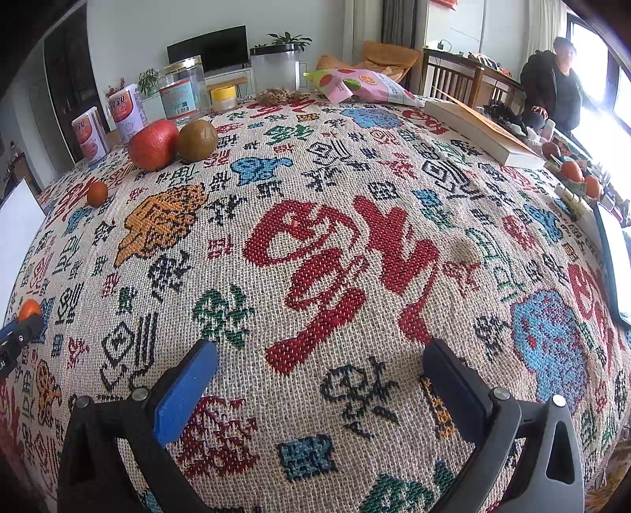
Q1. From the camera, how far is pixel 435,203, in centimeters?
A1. around 17.8 cm

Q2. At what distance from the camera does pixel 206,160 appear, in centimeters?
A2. around 22.7 cm

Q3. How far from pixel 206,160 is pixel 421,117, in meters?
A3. around 0.341 m

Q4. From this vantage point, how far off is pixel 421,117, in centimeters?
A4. around 32.2 cm

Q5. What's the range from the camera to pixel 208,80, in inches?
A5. around 68.4 in

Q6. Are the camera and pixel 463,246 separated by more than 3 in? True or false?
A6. true

